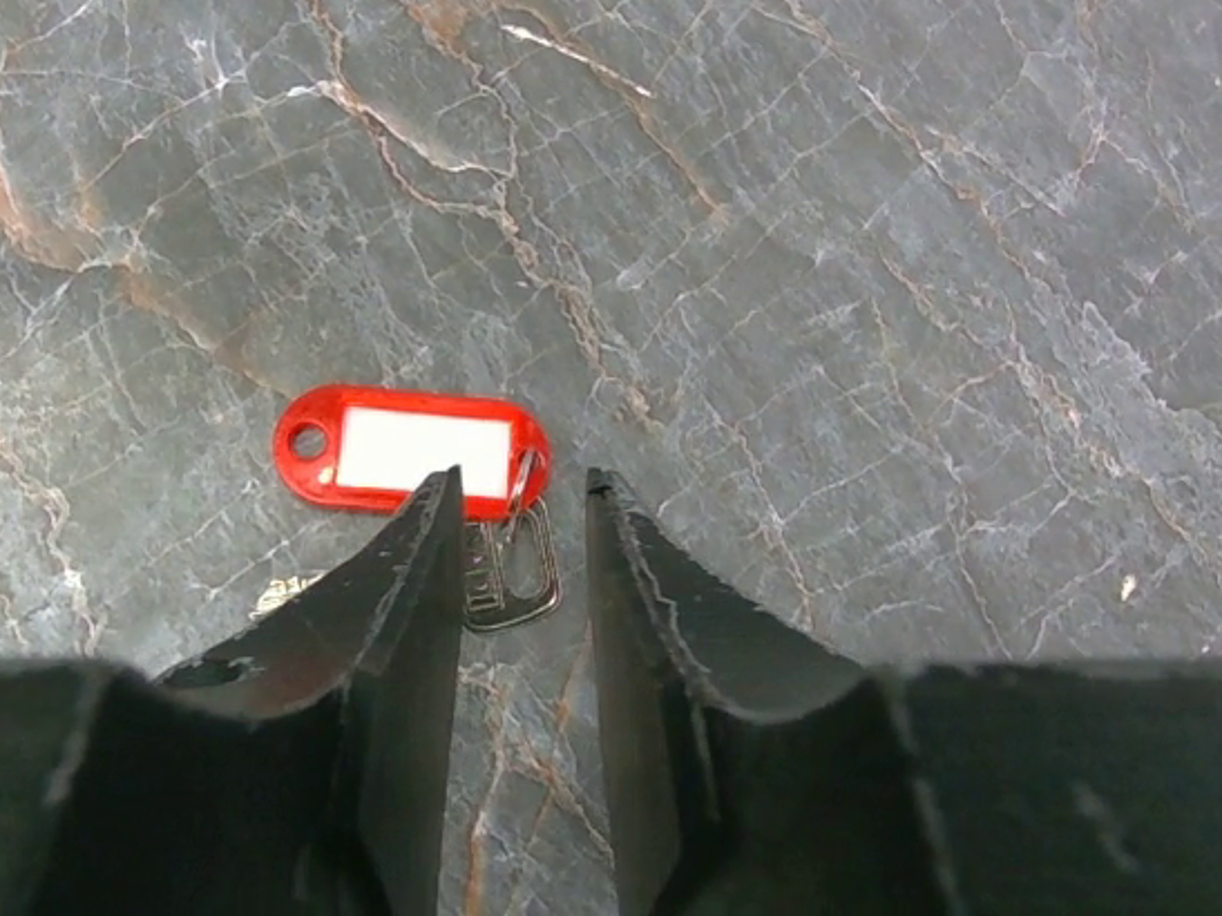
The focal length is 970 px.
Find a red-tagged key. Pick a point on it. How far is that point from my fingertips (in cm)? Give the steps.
Where the fingertips would meet: at (523, 492), depth ≈ 15.0 cm
Red-tagged key: at (363, 436), depth ≈ 16.8 cm
Ahead = object depth - fingertip depth = 16.8 - 15.0 = 1.8 cm
Right of the fingertips ≈ -2.8 cm
Down from the fingertips ≈ -0.7 cm
Straight-line distance = √(ahead² + right² + down²) = √(1.8² + (-2.8)² + (-0.7)²) = 3.4 cm
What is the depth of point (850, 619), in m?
0.18
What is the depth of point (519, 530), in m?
0.17
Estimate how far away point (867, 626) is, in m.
0.18
